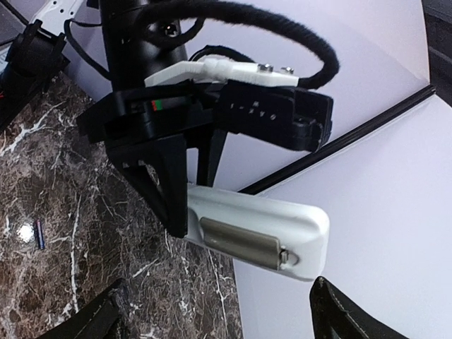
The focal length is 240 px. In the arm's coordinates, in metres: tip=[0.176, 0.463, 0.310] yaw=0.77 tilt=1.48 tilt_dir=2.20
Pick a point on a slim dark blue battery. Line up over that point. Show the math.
Slim dark blue battery: at (38, 225)
Where the gripper would land: (19, 320)
Error right in the picture ≈ -0.037 m (measured parallel to the ground, though from here the point appears right of the landing spot)
Error up in the picture ≈ 0.134 m
Picture right, in the arm's axes = (cos(yaw), sin(yaw)) = (cos(0.77), sin(0.77)) = (0.718, 0.696)
Picture up, in the arm's axes = (-sin(yaw), cos(yaw)) = (-0.696, 0.718)
Move = error right × picture right + error up × picture up = -0.037 × (0.718, 0.696) + 0.134 × (-0.696, 0.718) = (-0.120, 0.070) m
Target = tip + move = (0.176, 0.463) + (-0.120, 0.070) = (0.056, 0.533) m
Distance to move = √((-0.120)² + 0.070²) = 0.139 m
Lined up before moving (within 0.02 m)? 0.139 ≥ 0.02, so no
